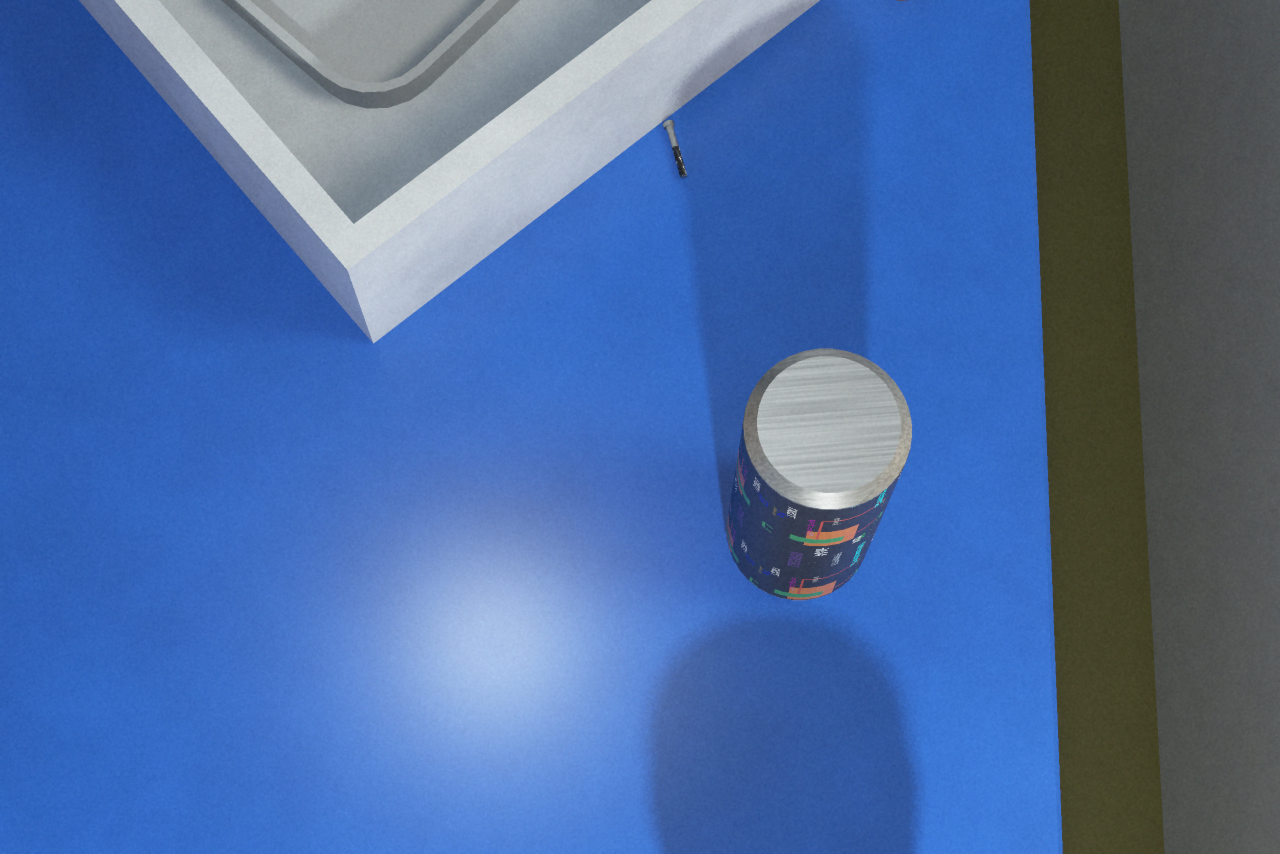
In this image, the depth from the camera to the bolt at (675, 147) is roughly 813 mm.
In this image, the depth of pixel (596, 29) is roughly 830 mm.
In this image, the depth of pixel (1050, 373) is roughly 1633 mm.
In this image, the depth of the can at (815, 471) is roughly 636 mm.
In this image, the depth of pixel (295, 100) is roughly 820 mm.
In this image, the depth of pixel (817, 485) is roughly 635 mm.
